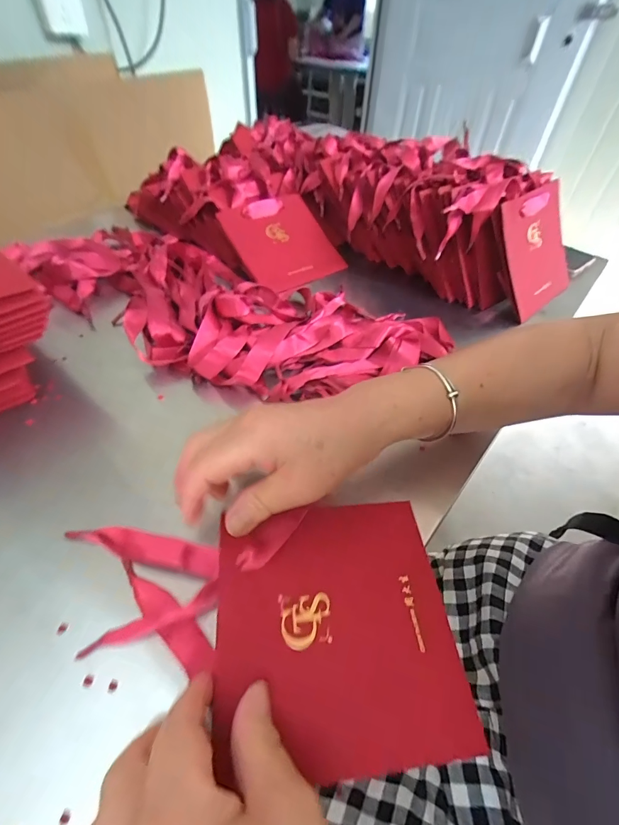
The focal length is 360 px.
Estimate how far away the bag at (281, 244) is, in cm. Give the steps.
Edges: (257, 201), (306, 284)
True size ≈ 13.8 cm
Size in the image = √((306 − 257)² + (284 − 201)²) = 96 px
Distance = focal length × true size / size in the image = 360 × 13.8 / 96 = 51.8 cm
